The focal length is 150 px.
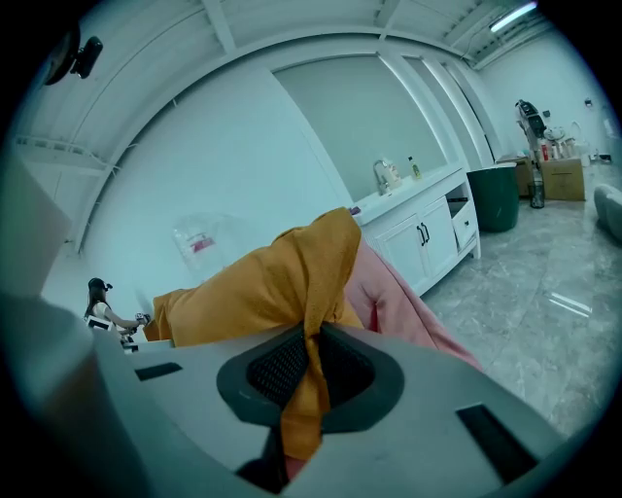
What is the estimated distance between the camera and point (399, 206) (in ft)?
2.189

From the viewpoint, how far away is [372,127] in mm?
1160

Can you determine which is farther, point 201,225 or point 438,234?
point 201,225

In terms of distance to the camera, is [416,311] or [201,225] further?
[201,225]

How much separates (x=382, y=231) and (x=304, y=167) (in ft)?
2.561

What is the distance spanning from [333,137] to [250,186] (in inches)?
34.15

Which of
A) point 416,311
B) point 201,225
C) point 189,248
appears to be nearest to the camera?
point 416,311

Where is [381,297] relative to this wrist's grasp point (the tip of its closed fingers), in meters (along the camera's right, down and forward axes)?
(0.162, 0.055, 0.204)

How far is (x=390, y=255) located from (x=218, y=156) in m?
1.458

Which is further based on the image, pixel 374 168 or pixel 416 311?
pixel 374 168

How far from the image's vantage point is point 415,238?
728 millimetres

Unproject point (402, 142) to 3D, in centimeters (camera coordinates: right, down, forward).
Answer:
(95.1, -114.9, 121.6)

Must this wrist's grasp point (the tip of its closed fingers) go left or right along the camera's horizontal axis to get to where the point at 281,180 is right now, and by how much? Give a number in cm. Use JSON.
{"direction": "left", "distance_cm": 24.4}

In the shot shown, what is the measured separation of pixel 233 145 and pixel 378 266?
135.7 centimetres

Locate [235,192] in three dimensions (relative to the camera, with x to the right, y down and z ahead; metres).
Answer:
(-0.617, -0.457, 1.034)

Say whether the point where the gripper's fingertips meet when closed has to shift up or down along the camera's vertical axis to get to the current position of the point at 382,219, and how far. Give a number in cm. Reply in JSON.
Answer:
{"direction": "up", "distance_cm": 20.2}

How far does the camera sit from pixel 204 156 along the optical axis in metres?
0.945

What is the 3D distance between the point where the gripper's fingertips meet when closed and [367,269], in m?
0.278

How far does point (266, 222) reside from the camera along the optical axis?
3.616 feet

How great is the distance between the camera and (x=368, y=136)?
1.173 meters

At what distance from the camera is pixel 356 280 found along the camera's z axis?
0.333 meters

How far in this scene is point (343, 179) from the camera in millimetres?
1214

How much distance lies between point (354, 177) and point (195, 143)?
1.467 meters

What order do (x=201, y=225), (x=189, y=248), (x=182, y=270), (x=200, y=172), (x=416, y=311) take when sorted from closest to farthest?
(x=416, y=311) → (x=189, y=248) → (x=201, y=225) → (x=200, y=172) → (x=182, y=270)

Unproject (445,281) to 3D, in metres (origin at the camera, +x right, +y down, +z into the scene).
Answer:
(1.024, 0.247, 0.899)

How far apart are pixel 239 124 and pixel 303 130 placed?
0.553 metres

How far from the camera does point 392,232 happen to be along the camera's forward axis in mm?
700
